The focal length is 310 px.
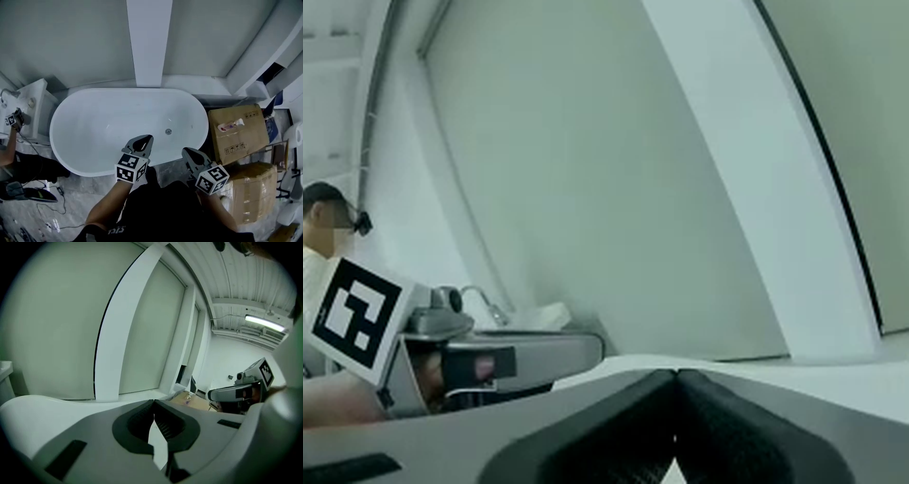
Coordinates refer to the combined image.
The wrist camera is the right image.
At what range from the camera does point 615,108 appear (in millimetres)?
964

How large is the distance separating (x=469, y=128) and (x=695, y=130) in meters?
1.354

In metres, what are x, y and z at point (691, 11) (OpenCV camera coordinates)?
(0.164, -0.497, 0.548)

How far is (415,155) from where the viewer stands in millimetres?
1858

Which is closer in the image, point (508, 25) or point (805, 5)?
point (805, 5)

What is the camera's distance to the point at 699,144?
815 millimetres

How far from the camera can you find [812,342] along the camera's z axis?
0.617m

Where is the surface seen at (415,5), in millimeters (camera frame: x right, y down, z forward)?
(-1160, -1305, 1422)

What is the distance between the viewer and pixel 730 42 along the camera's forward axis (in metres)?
0.520

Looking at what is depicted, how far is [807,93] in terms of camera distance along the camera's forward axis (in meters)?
0.595

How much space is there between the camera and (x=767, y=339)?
87.5 cm

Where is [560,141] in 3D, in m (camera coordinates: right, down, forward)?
(-0.188, -0.390, 1.189)

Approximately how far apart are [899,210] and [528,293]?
5.616ft

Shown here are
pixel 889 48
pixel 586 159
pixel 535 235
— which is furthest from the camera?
pixel 535 235

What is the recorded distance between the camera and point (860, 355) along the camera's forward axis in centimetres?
54.1

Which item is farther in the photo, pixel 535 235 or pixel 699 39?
pixel 535 235

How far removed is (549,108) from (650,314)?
0.893 metres

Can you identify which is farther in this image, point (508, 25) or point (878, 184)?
point (508, 25)

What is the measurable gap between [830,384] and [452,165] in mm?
2138

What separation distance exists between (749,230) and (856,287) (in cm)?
26.6

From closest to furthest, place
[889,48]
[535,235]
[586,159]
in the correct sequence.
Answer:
[889,48]
[586,159]
[535,235]

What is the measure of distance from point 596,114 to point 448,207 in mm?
1250

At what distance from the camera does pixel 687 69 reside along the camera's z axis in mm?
603
